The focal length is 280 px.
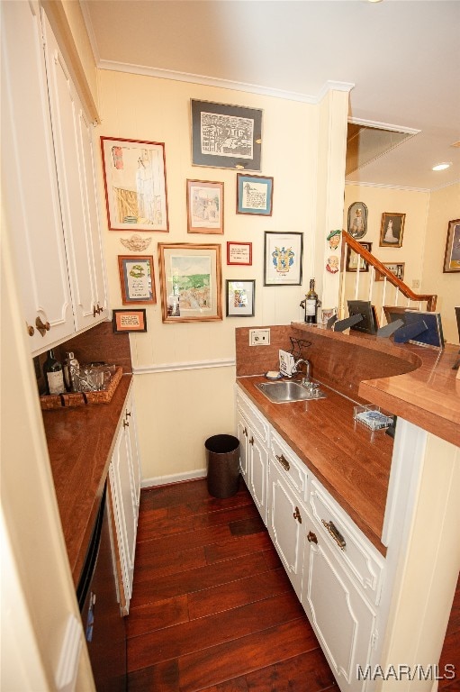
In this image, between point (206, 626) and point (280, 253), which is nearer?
point (206, 626)

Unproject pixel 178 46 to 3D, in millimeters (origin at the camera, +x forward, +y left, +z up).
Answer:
(1527, 282, 1647)

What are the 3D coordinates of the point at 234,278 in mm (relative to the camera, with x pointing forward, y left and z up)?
(2086, -34, 504)

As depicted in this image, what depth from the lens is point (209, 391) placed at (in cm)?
223

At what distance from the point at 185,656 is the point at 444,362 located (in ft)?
5.27

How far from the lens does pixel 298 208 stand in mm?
2111

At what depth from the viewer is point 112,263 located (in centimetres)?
186

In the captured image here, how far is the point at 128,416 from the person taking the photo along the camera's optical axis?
67.7 inches

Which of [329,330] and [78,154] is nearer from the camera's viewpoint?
[78,154]

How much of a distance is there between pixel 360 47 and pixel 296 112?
1.71ft

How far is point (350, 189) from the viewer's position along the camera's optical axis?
3768 millimetres

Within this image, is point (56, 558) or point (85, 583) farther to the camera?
point (85, 583)

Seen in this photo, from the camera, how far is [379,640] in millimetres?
807

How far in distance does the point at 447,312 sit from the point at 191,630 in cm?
466

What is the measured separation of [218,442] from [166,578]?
0.92 meters

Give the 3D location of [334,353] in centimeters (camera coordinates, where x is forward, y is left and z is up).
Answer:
(191, -72, -5)

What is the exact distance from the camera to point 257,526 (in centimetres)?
185

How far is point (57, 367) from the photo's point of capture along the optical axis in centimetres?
153

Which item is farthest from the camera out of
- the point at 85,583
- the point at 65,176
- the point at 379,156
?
the point at 379,156

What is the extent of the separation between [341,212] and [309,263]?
16.0 inches

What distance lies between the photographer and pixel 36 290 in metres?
0.79

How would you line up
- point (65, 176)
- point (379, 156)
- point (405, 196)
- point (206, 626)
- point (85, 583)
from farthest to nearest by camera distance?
point (405, 196), point (379, 156), point (206, 626), point (65, 176), point (85, 583)

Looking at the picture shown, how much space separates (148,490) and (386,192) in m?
4.70
